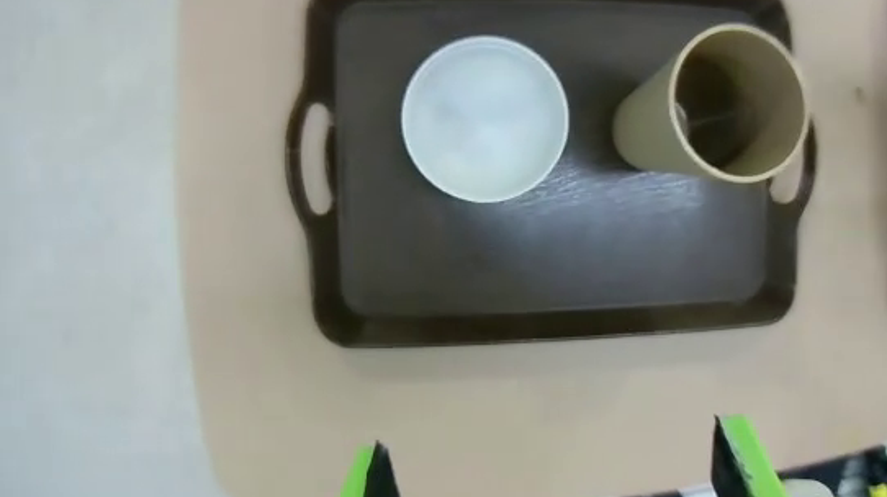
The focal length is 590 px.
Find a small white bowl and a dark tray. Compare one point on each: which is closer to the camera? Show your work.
Small white bowl: pixel (485, 103), depth ≈ 44.3 cm
Dark tray: pixel (612, 249), depth ≈ 48.8 cm
Comparison: 44.3 < 48.8
Closer: small white bowl
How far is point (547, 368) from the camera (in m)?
0.486
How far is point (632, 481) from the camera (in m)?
0.513
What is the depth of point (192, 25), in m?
0.399
